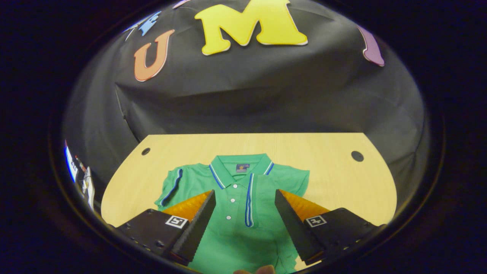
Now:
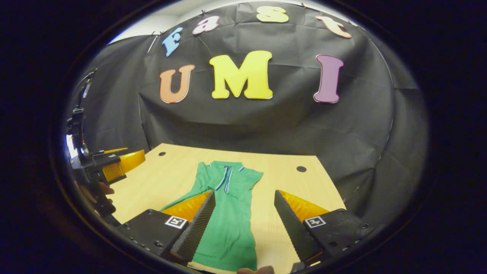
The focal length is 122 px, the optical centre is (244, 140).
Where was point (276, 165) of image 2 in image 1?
[324, 153]
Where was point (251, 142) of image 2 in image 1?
[277, 116]
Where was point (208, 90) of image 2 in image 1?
[196, 47]
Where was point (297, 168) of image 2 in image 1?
[352, 155]
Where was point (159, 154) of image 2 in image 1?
[142, 153]
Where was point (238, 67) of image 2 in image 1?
[240, 11]
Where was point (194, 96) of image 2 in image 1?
[175, 61]
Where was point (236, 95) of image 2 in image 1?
[243, 43]
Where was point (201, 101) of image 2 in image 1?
[187, 64]
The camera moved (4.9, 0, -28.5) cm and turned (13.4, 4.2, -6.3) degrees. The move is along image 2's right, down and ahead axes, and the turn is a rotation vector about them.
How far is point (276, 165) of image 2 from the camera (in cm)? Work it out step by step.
Same point in image 1: (324, 153)
Lens distortion: too large to triangulate
Estimated depth ~ 59.0 cm
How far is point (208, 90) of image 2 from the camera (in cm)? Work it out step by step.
Same point in image 1: (196, 47)
Lens distortion: too large to triangulate
Estimated depth ~ 63.4 cm
